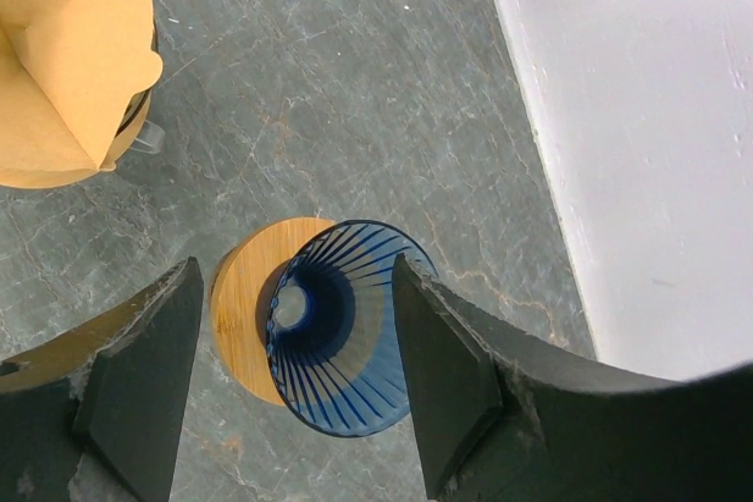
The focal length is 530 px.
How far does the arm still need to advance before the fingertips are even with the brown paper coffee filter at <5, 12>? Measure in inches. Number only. 6
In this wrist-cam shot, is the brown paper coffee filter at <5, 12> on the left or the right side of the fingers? left
